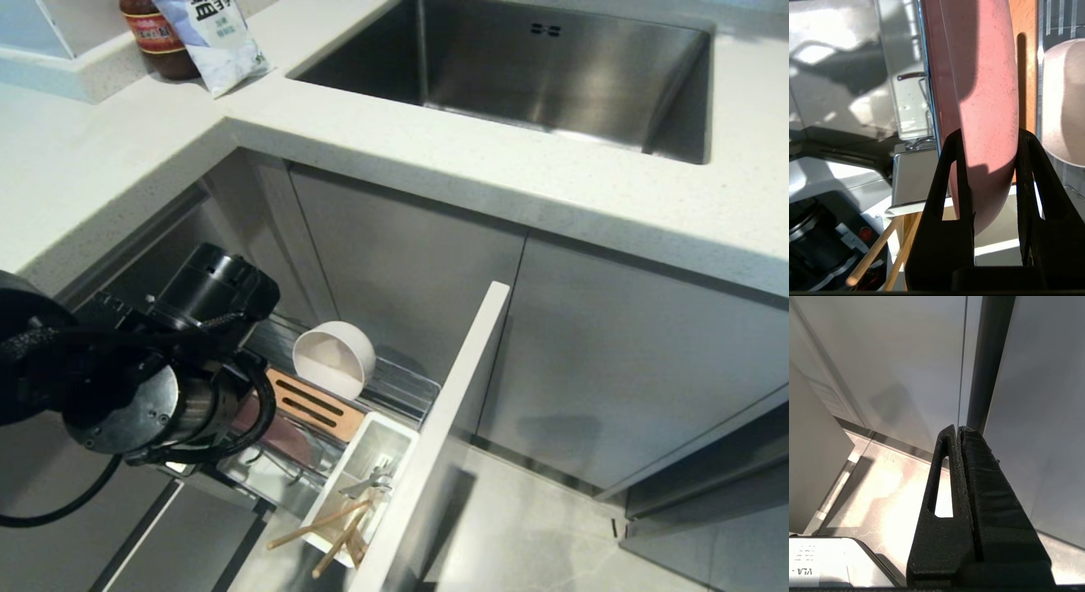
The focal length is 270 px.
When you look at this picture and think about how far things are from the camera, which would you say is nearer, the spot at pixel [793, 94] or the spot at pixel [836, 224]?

the spot at pixel [836, 224]

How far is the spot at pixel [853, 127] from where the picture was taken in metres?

roughly 0.790m

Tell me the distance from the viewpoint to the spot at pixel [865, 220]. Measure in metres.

roughly 0.633m

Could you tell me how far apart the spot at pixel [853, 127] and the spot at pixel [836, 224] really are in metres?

roughly 0.276m

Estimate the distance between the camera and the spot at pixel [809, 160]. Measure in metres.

roughly 0.591m

